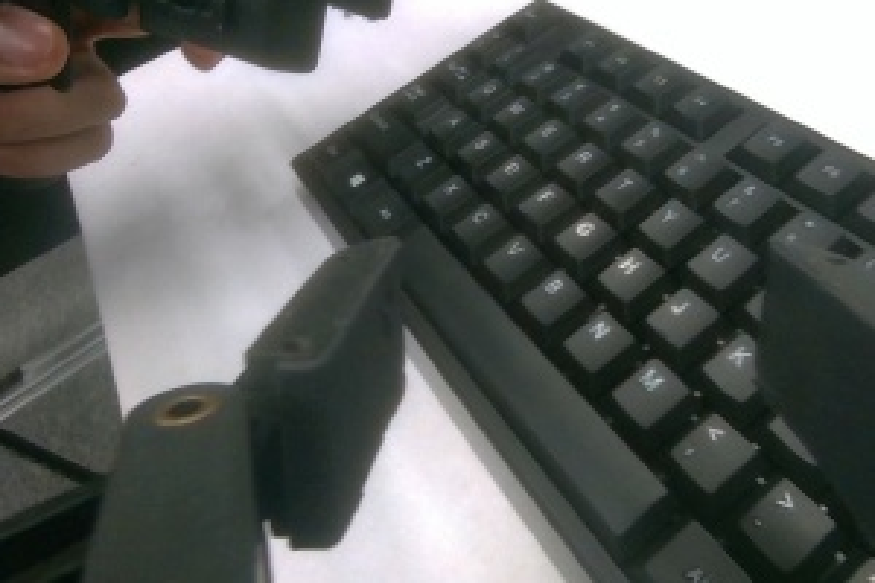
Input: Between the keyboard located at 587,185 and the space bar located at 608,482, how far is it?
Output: 8.9cm
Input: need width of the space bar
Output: 1.7cm
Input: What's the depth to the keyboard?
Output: 19.3cm
